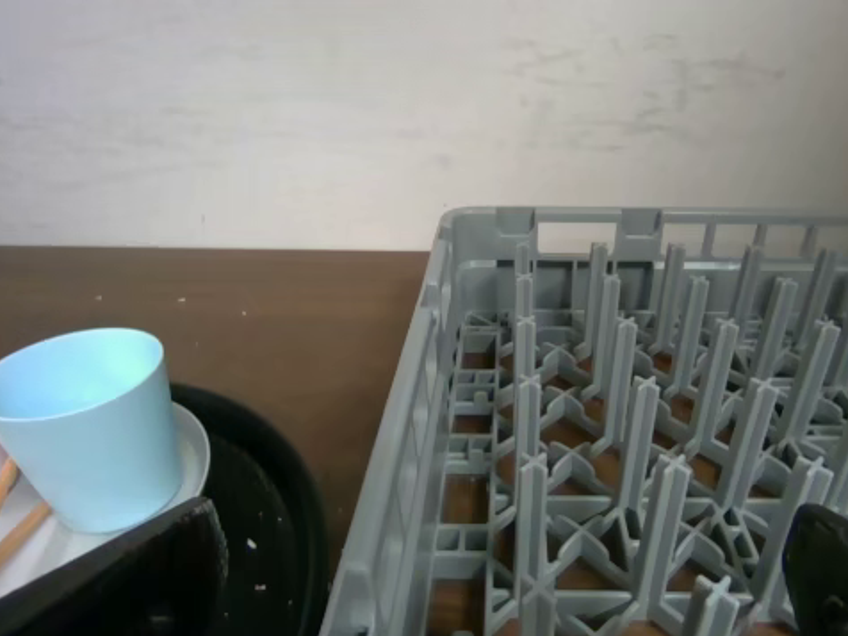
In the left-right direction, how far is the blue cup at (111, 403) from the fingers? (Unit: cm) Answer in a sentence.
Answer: Compared with the fingertips, the blue cup at (111, 403) sits off to the side by 17.0 centimeters to the left.
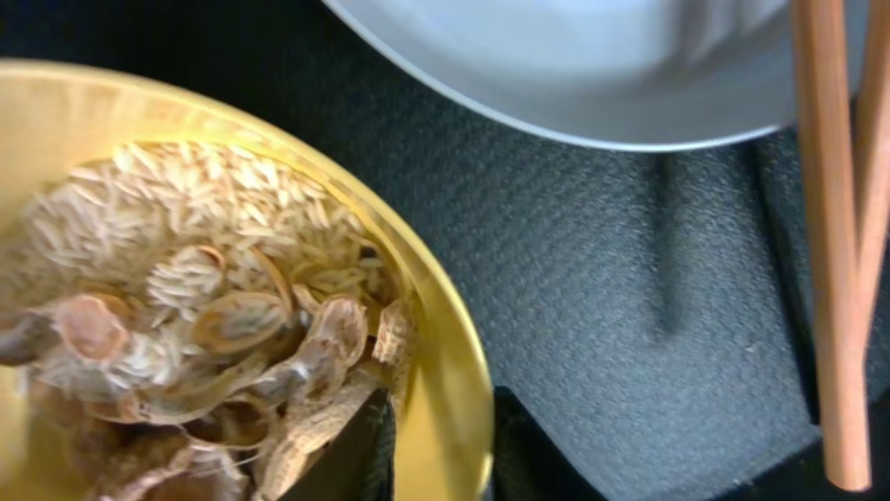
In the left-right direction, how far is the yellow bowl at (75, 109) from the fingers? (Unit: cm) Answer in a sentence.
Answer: Compared with the fingertips, the yellow bowl at (75, 109) sits off to the side by 6.9 centimeters to the left.
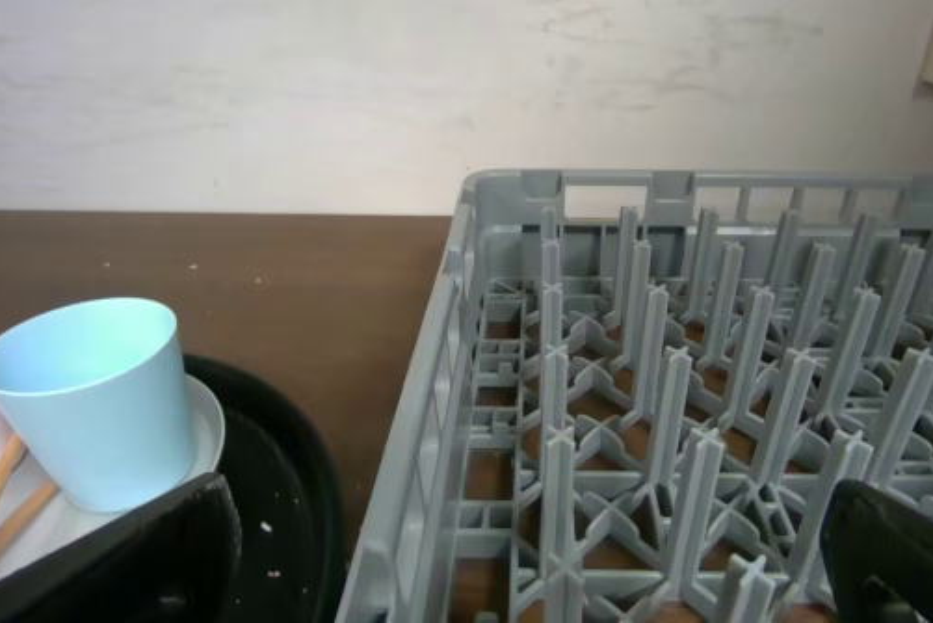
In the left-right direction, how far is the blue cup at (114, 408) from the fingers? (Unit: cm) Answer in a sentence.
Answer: Compared with the fingertips, the blue cup at (114, 408) sits off to the side by 17.5 centimeters to the left.
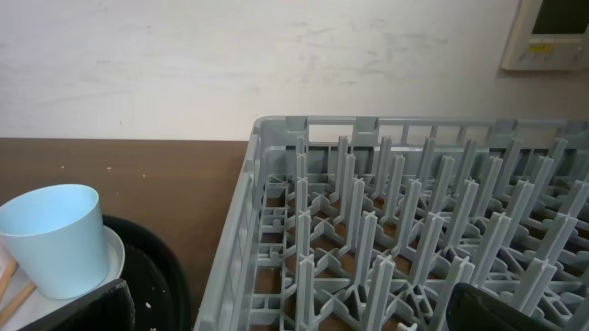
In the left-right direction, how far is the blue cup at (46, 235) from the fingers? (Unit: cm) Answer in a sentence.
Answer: Compared with the fingertips, the blue cup at (46, 235) sits off to the side by 18.3 centimeters to the left.
